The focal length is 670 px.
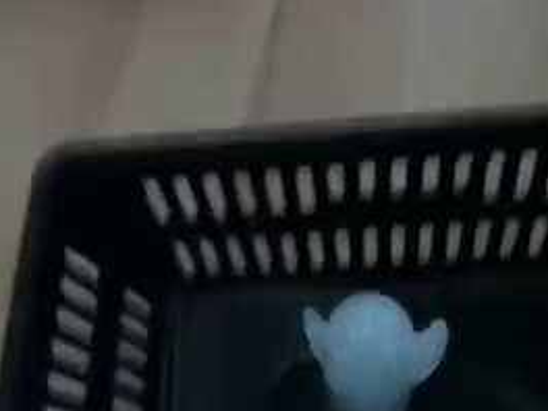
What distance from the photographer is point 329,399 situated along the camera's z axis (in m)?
0.093

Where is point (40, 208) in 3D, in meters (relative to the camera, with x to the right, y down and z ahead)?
(-0.050, 0.001, 0.148)

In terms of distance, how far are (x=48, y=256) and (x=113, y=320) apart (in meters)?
0.027

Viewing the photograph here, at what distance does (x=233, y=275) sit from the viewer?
7.36 inches

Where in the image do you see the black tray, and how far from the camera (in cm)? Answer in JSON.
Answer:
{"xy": [81, 312], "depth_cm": 15.3}

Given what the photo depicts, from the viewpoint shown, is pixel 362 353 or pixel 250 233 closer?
pixel 362 353

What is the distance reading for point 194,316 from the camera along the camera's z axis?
0.615ft

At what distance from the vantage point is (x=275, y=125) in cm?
21.6

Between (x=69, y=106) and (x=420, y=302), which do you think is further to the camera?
(x=69, y=106)

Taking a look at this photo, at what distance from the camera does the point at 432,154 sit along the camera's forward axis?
15.0 cm

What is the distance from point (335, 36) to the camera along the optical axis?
231 mm

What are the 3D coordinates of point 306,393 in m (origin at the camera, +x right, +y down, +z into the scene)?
(0.004, 0.026, 0.091)

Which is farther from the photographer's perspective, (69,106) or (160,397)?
(69,106)

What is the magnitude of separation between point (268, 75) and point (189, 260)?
0.247 ft

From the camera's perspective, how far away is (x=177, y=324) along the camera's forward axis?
186 millimetres

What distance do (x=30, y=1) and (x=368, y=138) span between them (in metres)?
0.167

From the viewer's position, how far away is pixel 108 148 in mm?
155
